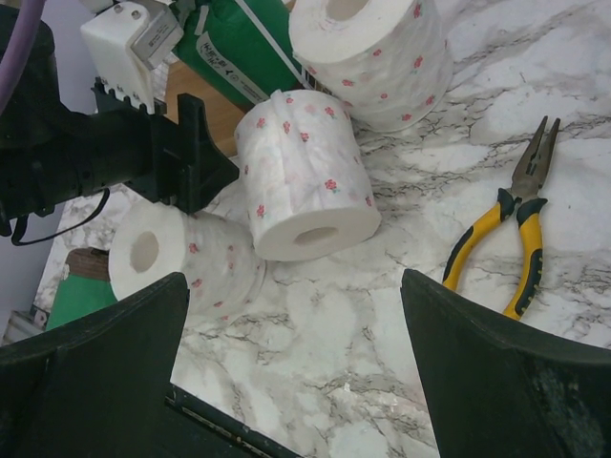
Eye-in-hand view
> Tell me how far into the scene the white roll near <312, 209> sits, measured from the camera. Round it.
~27 centimetres
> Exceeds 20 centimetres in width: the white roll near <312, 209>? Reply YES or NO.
NO
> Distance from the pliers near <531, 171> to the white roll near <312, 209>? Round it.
~17 centimetres
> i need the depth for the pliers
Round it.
~28 centimetres
